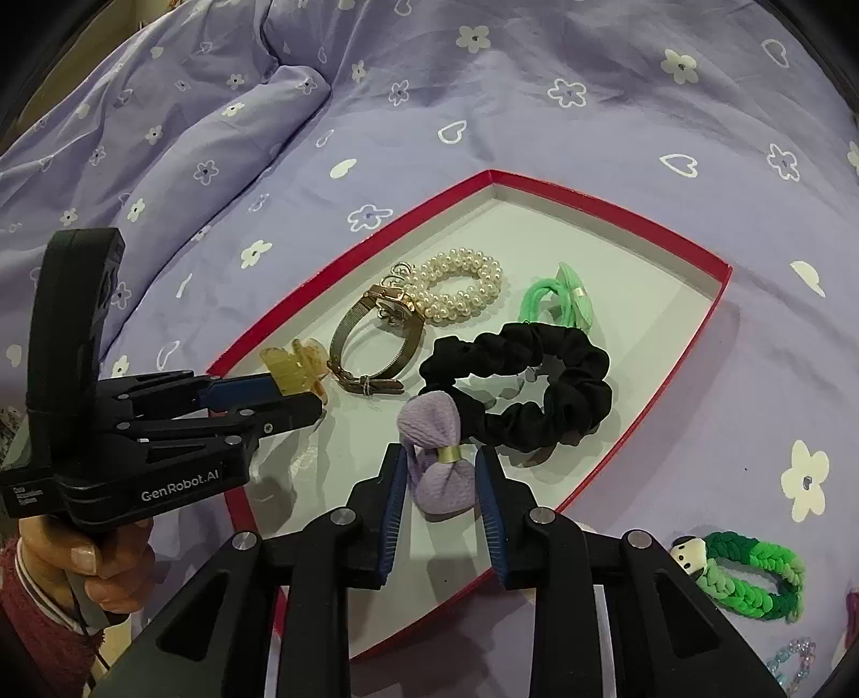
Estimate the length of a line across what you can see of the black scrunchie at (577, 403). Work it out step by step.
Actual size ≈ 5.5 cm
Edges: (512, 322), (518, 449)
Apparent size = √((518 - 512)² + (449 - 322)²) = 127 px
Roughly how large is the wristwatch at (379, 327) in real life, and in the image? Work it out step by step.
Actual size ≈ 6.3 cm
Edges: (358, 393), (393, 287)
Apparent size = √((393 - 358)² + (393 - 287)²) = 112 px
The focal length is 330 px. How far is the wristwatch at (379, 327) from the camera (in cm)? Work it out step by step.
Depth = focal length · actual size / apparent size = 330 · 6.3 / 112 = 18.6 cm
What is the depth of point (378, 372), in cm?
17.4
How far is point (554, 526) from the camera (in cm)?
7.2
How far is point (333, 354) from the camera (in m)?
0.20
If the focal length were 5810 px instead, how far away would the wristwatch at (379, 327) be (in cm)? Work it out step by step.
Depth = focal length · actual size / apparent size = 5810 · 6.3 / 112 = 326.8 cm
